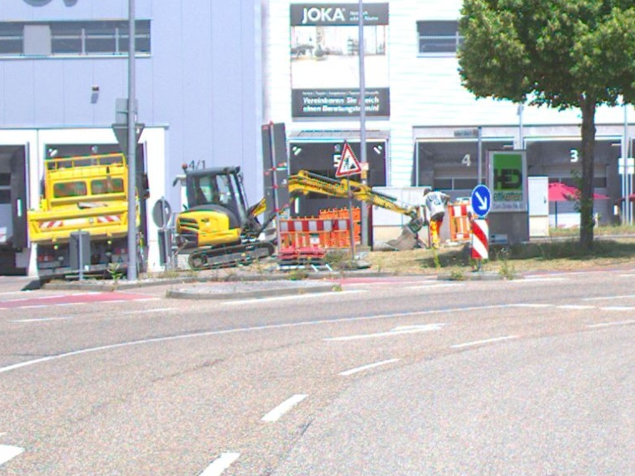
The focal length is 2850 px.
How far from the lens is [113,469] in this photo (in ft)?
56.3

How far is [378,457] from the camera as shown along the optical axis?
59.1 ft

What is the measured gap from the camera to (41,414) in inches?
850

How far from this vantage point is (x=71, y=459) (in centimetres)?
1767

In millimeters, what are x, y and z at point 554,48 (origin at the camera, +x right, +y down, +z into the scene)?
(5158, -4090, 61921)

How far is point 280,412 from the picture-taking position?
2190 centimetres

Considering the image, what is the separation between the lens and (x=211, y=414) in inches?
855

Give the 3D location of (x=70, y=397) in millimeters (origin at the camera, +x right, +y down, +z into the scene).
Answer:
(-2047, 1313, 23764)

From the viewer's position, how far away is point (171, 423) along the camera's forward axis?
68.3ft

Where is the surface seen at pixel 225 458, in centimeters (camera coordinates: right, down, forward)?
(-57, 137, 1784)

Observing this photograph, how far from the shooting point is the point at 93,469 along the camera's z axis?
17013 mm

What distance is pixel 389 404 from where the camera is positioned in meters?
23.0
